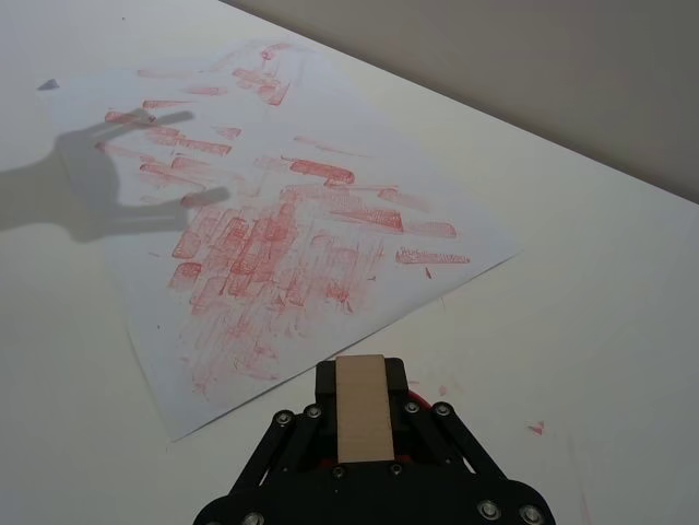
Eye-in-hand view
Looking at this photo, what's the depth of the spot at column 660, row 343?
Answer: The spot at column 660, row 343 sits about 21.7 centimeters away.
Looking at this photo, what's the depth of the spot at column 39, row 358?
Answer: The spot at column 39, row 358 sits about 18.8 centimeters away.
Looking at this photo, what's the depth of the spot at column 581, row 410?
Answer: The spot at column 581, row 410 sits about 19.3 centimeters away.
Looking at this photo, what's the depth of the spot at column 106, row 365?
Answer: The spot at column 106, row 365 sits about 18.9 centimeters away.
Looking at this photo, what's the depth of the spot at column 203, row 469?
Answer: The spot at column 203, row 469 sits about 16.6 centimeters away.
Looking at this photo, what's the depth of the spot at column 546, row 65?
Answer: The spot at column 546, row 65 sits about 30.4 centimeters away.
